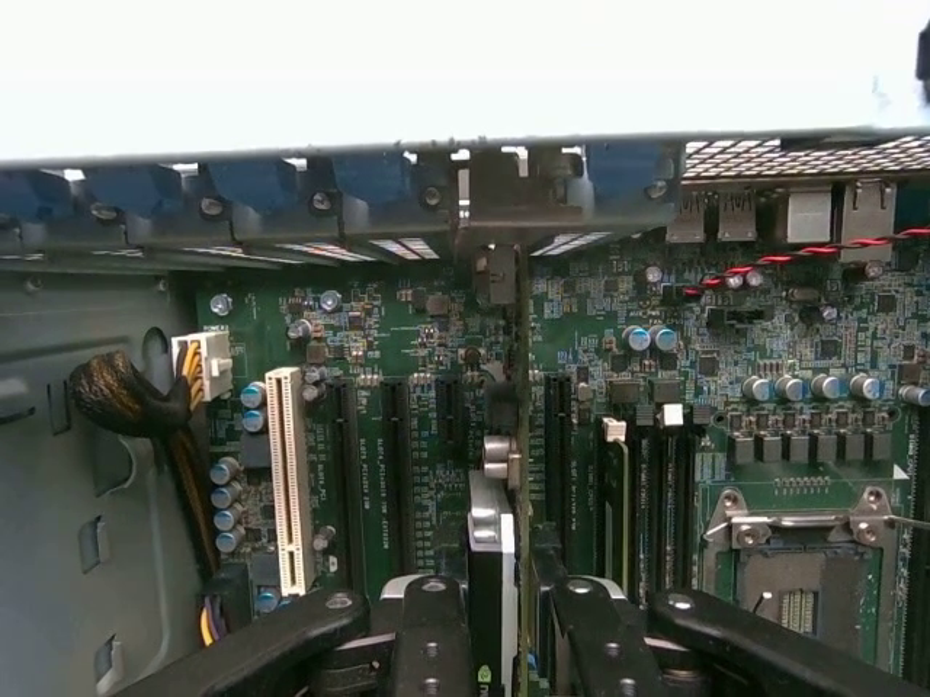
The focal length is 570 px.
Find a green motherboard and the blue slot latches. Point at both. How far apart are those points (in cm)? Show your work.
Green motherboard: pixel (393, 350), depth ≈ 21.7 cm
Blue slot latches: pixel (362, 182), depth ≈ 9.3 cm
Difference in the image plane ≈ 2.8 cm
Depth difference = 21.7 - 9.3 = 12.4 cm
Total distance = sqrt(difference in the image plane^2 + depth difference^2) = sqrt(2.8^2 + 12.4^2) = 12.7 cm
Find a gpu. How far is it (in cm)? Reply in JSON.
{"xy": [494, 530], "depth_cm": 14.6}
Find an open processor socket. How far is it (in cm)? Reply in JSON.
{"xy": [794, 561], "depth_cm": 22.2}
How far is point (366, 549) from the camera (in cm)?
22.6
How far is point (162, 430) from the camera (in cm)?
16.3
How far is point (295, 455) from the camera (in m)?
0.211
